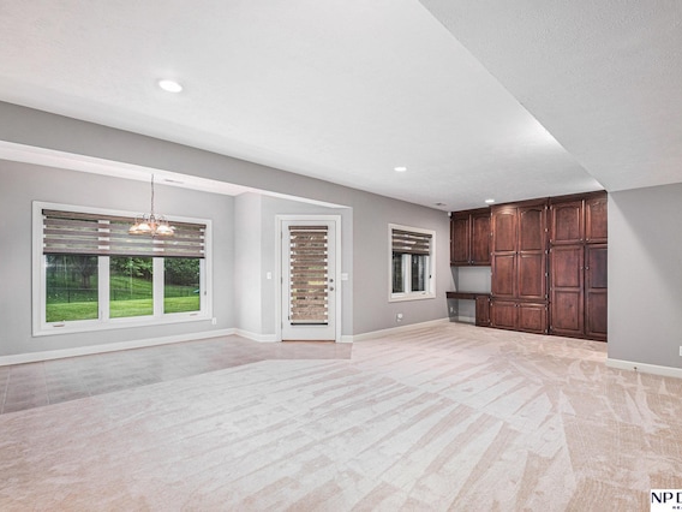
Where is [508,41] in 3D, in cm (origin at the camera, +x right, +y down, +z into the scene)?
(73, -94, 157)

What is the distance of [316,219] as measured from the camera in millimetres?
6326

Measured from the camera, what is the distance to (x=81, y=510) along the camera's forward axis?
6.45 feet

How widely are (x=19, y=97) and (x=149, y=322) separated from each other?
3.95 meters

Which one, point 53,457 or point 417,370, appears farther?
point 417,370

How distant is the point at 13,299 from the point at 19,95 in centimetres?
323

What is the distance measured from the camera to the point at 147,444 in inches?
106

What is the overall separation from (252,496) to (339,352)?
3.42m

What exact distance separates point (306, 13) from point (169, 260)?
5497 mm

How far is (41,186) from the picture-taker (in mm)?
5143

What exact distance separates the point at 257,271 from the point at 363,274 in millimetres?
1847

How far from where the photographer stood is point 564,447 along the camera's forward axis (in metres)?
2.51

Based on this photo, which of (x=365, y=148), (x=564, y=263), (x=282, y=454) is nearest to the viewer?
(x=282, y=454)

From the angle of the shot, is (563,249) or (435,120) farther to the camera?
(563,249)

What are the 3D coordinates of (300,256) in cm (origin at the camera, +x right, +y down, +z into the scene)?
(-69, 1, 632)

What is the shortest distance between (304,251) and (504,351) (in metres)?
3.58

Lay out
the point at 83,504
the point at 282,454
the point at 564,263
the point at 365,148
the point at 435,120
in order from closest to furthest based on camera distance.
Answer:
the point at 83,504 < the point at 282,454 < the point at 435,120 < the point at 365,148 < the point at 564,263

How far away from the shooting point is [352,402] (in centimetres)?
344

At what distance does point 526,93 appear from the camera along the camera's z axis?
6.70 ft

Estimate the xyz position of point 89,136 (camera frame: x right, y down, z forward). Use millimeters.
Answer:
(-2326, -1108, 3452)

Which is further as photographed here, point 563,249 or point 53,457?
point 563,249

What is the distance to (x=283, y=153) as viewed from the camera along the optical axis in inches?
167

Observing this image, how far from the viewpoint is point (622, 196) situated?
176 inches
